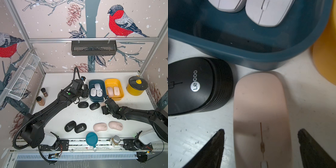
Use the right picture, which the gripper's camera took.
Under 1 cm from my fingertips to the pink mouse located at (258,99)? no
